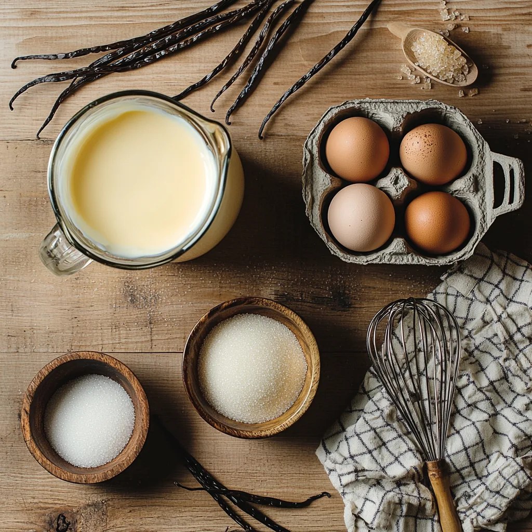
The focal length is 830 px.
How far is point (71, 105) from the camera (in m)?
0.61
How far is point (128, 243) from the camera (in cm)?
52.2
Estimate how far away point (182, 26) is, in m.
0.60
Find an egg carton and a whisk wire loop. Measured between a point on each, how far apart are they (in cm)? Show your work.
Egg carton: pixel (407, 186), depth ≈ 55.7 cm
Whisk wire loop: pixel (417, 368), depth ≈ 58.8 cm
Difference in the image plane ≈ 12.6 cm
Depth difference = 58.8 − 55.7 = 3.1 cm
Distance = √(difference in the image plane² + depth difference²) = √(12.6² + 3.1²) = 13.0 cm
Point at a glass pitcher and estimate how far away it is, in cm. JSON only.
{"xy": [197, 243], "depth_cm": 52.6}
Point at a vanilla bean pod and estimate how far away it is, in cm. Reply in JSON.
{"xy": [259, 497], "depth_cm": 59.4}
